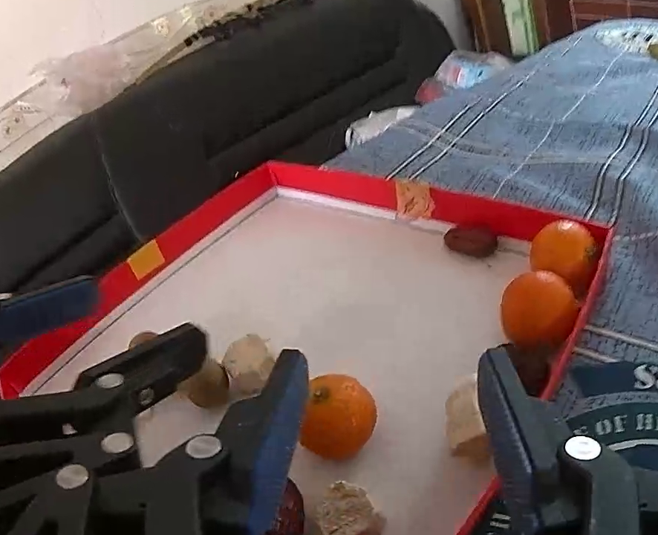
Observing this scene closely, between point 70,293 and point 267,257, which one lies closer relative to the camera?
point 70,293

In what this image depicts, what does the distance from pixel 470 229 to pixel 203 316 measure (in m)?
0.163

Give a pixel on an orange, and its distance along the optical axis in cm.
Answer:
[338, 417], 15.5 cm

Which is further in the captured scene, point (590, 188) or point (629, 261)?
point (590, 188)

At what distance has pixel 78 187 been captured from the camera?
0.843 metres

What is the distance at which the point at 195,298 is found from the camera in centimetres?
28.4

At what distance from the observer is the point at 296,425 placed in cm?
10.4

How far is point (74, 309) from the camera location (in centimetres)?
17.2

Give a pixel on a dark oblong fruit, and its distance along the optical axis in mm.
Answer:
[471,240], 237 mm

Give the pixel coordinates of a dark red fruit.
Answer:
(286, 508)

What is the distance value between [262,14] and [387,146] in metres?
0.934

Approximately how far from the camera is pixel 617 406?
0.485 ft

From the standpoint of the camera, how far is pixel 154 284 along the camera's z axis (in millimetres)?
306

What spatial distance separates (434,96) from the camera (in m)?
1.022

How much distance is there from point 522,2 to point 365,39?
63.5 centimetres

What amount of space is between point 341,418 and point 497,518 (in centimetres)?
6.6

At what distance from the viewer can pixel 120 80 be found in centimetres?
91.8

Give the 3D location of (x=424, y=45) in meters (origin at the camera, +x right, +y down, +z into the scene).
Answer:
(0.257, -0.629, 1.169)

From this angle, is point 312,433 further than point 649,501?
Yes

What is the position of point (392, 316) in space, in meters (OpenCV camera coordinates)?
(0.031, 0.024, 0.223)
